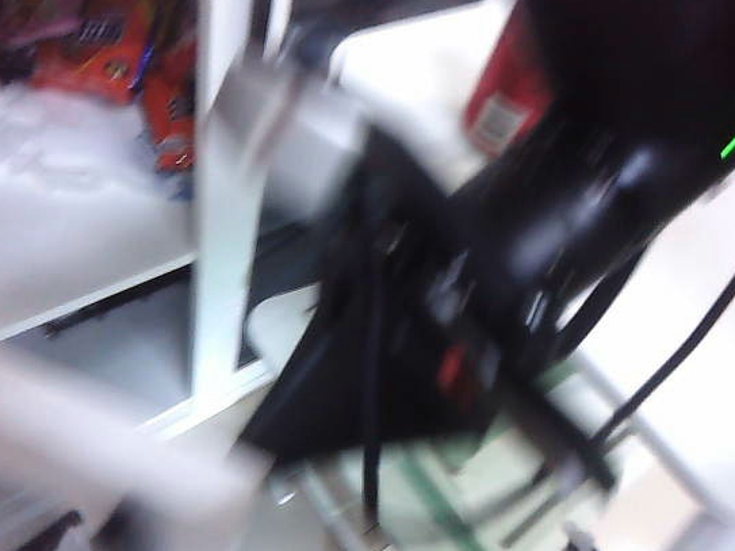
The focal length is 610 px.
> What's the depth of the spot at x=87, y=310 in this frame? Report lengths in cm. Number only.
106.5
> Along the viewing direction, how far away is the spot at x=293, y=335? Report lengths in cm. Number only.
79.3
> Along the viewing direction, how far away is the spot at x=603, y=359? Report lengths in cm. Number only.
37.7
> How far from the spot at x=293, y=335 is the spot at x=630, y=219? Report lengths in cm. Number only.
63.3
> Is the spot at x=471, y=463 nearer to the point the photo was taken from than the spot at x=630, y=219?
no
